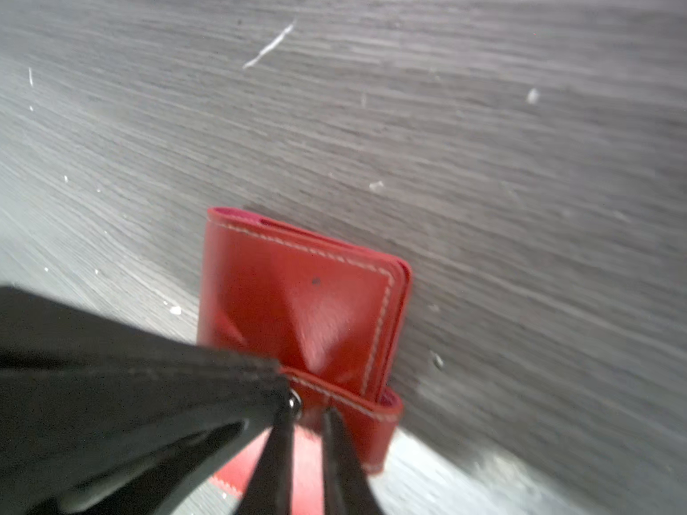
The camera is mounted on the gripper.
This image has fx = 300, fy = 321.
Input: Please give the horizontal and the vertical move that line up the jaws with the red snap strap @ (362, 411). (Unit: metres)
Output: right: 0.013 / up: 0.012
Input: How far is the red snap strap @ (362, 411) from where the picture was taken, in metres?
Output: 0.085
